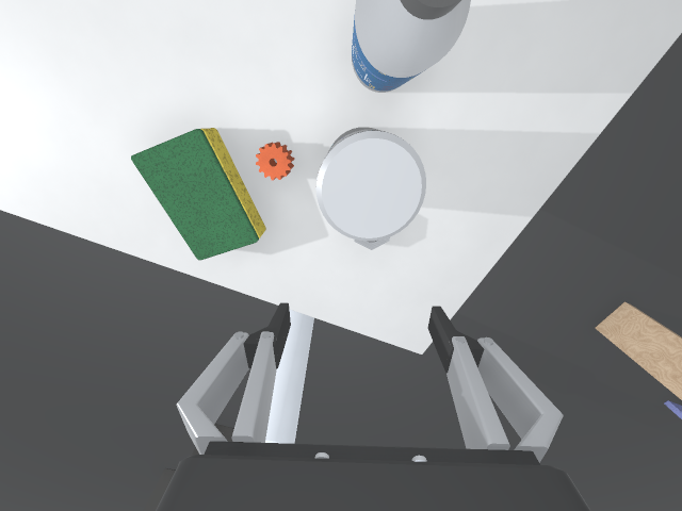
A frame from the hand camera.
How far sideways, vertically and forward or back is the bottle from the tool tip?
(a) 1.6 cm right, 15.1 cm down, 1.4 cm forward
(b) 1.6 cm right, 15.1 cm up, 1.4 cm forward
=> b
gap between jaw tips and the gear?
(a) 17.3 cm
(b) 8.4 cm
=> a
is the sponge more right than the gripper fingers
(a) Yes
(b) No
=> b
